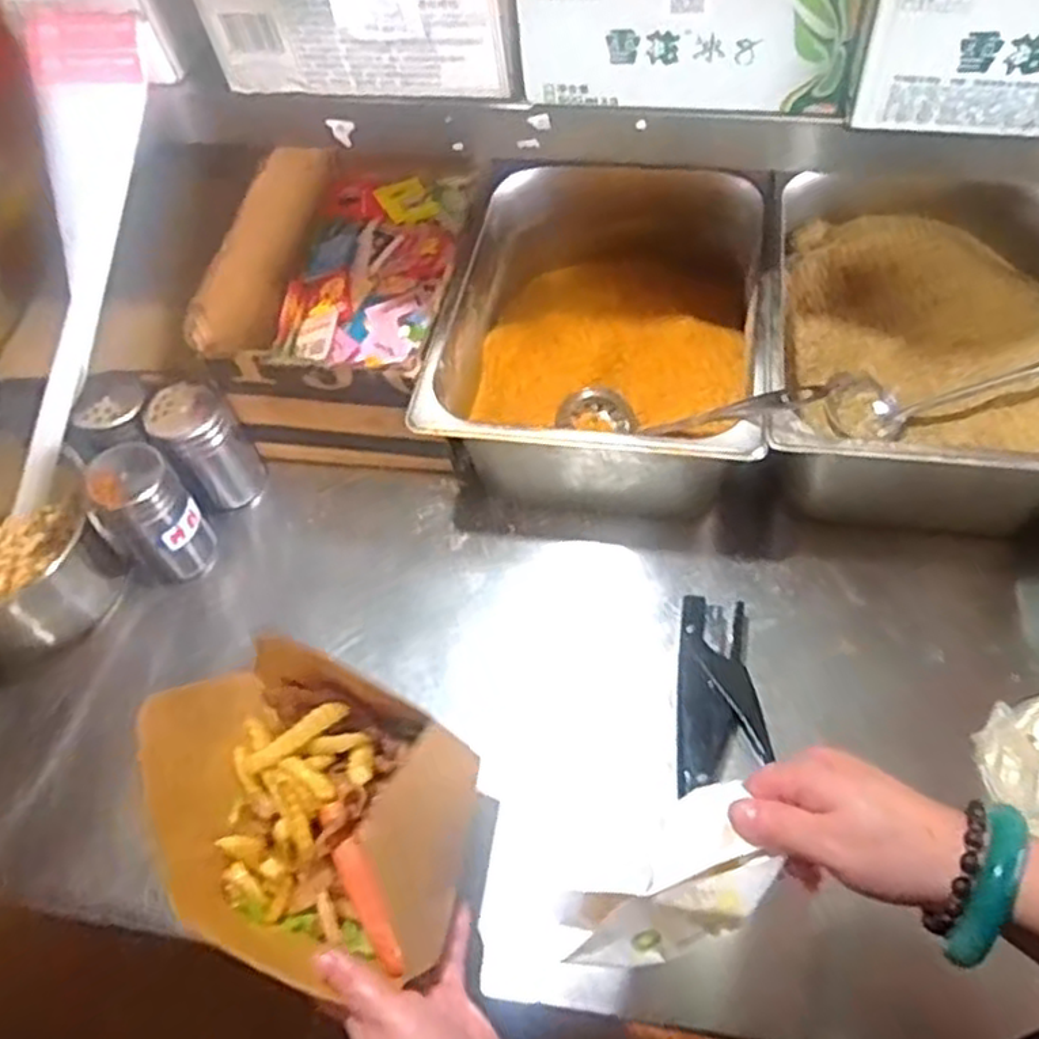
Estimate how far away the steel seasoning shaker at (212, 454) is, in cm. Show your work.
Edges: (160, 388), (258, 503)
Actual span: about 13.2 cm
Span in pixels = sqrt((258 - 160)^2 + (503 - 388)^2) = 151 px
Focal length: about 870 px
Depth = focal length * actual span / span in pixels = 870 * 13.2 / 151 = 76.1 cm
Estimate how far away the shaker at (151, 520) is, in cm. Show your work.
Edges: (104, 450), (195, 579)
Actual span: about 13.1 cm
Span in pixels = sqrt((195 - 104)^2 + (579 - 450)^2) = 158 px
Depth = focal length * actual span / span in pixels = 870 * 13.1 / 158 = 72.1 cm
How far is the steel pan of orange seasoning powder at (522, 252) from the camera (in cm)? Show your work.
Edges: (414, 381), (768, 381)
Actual span: about 31.0 cm
Span in pixels = 768 - 414 = 354 px
Depth = focal length * actual span / span in pixels = 870 * 31.0 / 354 = 76.2 cm
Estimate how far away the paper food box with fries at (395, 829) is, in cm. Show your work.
Edges: (306, 645), (306, 994)
Actual span: about 22.4 cm
Span in pixels = 994 - 645 = 349 px
Depth = focal length * actual span / span in pixels = 870 * 22.4 / 349 = 55.8 cm
